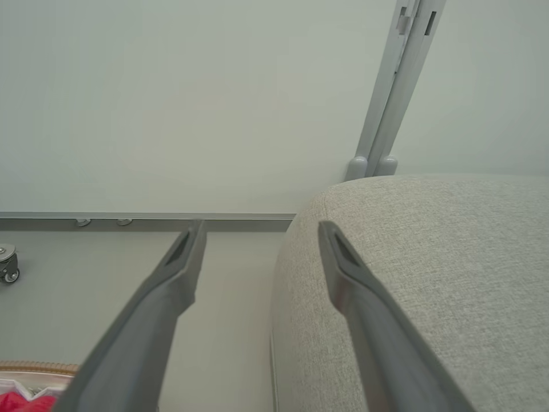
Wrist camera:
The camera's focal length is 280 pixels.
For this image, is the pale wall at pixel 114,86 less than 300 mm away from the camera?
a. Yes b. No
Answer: b
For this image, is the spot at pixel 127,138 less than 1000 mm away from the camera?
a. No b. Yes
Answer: b
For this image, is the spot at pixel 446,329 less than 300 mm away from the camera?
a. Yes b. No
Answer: a
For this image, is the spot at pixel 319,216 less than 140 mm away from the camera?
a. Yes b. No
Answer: b
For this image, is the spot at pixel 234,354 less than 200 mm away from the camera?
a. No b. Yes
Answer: a
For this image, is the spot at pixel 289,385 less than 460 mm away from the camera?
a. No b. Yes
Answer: b
